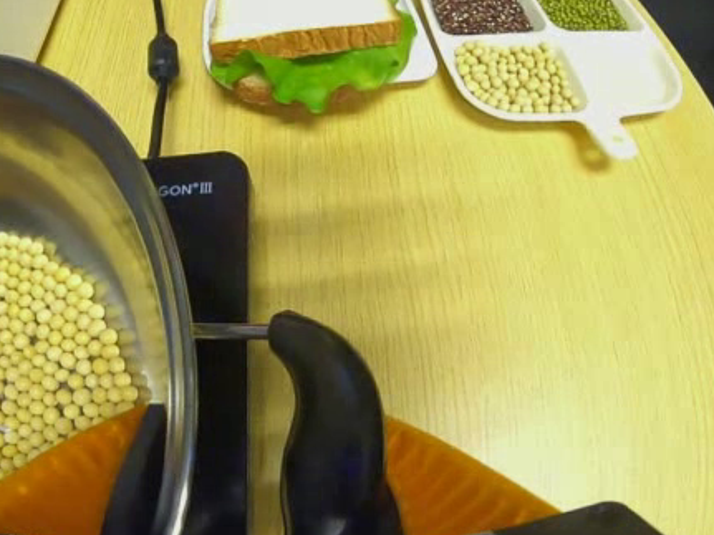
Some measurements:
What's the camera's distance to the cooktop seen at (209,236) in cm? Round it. Looks like 21 centimetres.
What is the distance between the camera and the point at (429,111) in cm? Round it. Somewhere near 28 centimetres.
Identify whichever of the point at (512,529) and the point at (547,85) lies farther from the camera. That's the point at (547,85).
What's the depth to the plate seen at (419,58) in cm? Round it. Close to 28 centimetres.
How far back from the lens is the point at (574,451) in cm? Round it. About 21 centimetres.
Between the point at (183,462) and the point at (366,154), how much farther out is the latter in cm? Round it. Looks like 16 centimetres.
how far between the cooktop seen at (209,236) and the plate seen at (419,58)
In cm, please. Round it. Estimated: 17 centimetres.
